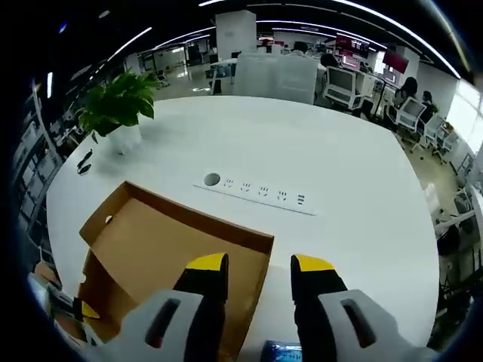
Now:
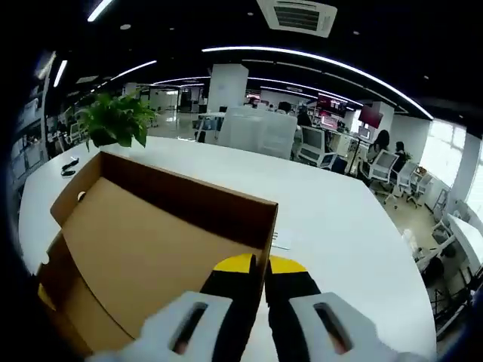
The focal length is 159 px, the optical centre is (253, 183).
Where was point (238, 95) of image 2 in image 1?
[249, 39]
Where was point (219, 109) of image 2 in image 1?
[232, 56]
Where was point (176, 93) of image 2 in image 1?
[182, 49]
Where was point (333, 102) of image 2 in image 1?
[354, 43]
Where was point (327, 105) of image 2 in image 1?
[348, 45]
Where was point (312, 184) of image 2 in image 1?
[339, 134]
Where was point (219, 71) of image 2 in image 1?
[223, 20]
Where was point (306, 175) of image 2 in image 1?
[333, 123]
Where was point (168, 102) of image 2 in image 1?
[176, 59]
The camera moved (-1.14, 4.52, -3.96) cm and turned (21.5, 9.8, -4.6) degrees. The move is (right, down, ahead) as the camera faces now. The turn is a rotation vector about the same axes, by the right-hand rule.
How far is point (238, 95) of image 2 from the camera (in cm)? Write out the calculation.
In image 1: (249, 39)
Lens distortion: too large to triangulate
Depth by eye ≈ 477.7 cm
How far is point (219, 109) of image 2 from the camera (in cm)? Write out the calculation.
In image 1: (232, 56)
Lens distortion: too large to triangulate
Depth by eye ≈ 478.5 cm
